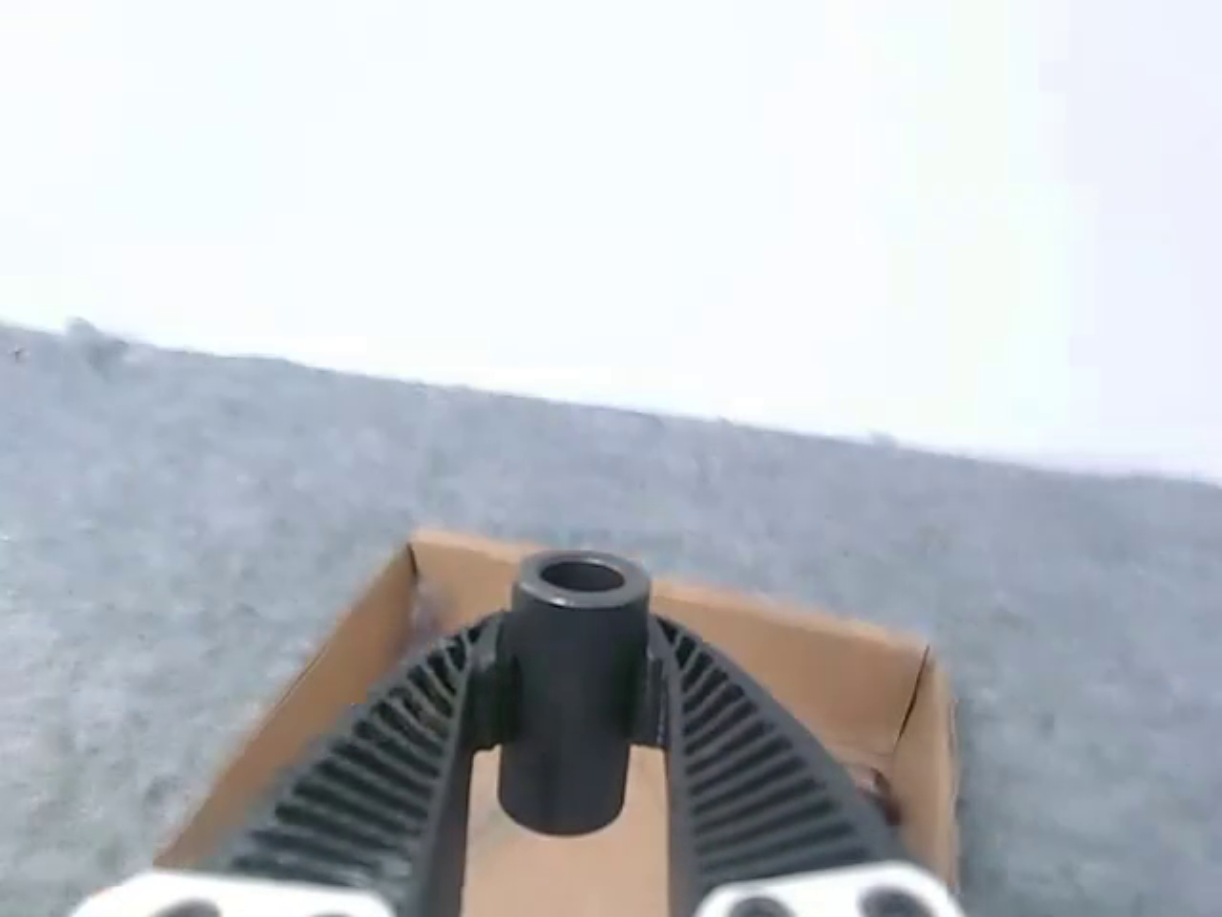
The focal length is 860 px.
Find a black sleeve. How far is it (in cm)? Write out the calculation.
Pixel: (569, 747)
Edges: (569, 834), (585, 552)
Apparent size = √((585 − 569)² + (834 − 552)²) = 282 px
True size ≈ 3.9 cm
Depth = focal length × true size / apparent size = 860 × 3.9 / 282 = 11.9 cm
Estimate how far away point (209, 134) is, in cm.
36.1
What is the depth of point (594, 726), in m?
0.115
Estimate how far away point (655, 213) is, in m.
0.335
